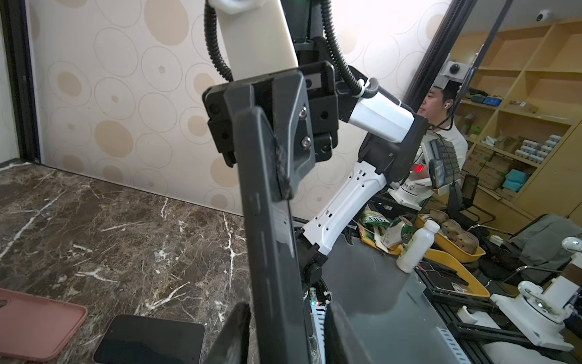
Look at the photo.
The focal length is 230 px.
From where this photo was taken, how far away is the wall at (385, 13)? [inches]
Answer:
The depth is 23.9 inches.
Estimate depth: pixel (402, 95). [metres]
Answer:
About 0.698 metres.
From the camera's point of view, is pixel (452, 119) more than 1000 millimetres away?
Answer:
no
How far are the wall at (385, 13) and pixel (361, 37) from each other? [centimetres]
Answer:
It's about 7.6 centimetres.
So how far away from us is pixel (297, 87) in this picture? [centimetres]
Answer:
Pixel (297, 87) sits about 13.9 centimetres away.
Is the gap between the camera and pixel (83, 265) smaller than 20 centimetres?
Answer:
no
